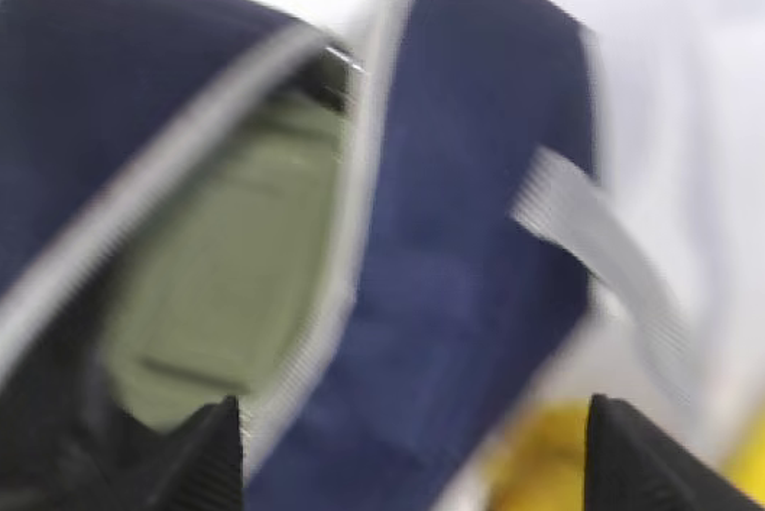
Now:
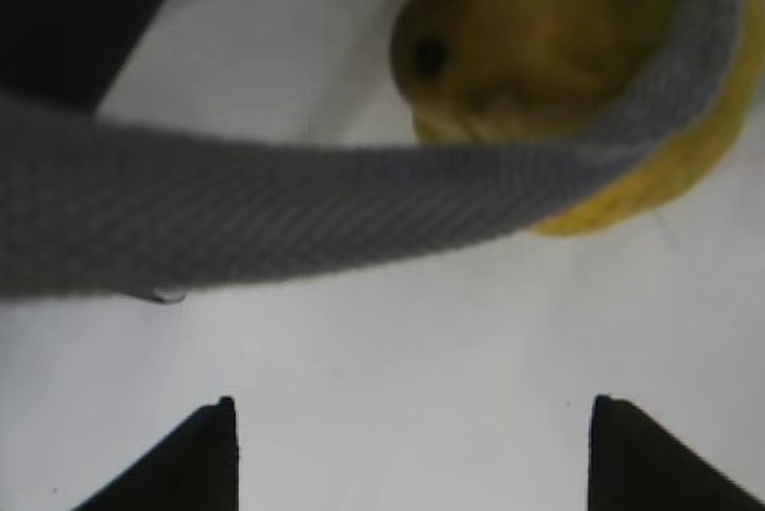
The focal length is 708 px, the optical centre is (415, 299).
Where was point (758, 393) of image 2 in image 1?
out of view
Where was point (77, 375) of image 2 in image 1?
out of view
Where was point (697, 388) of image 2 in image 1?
out of view
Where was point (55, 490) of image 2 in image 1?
out of view
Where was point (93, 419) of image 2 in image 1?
out of view
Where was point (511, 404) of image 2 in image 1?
out of view
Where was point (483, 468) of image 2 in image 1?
out of view
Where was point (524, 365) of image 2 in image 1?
out of view
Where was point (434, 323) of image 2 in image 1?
out of view
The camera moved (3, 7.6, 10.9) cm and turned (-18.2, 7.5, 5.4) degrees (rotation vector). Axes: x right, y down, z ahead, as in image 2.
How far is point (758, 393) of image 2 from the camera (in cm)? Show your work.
In image 1: out of view, so can't triangulate
Depth by eye ≈ 20.2 cm
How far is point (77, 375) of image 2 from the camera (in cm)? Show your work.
In image 1: out of view, so can't triangulate
Depth by eye ≈ 26.6 cm
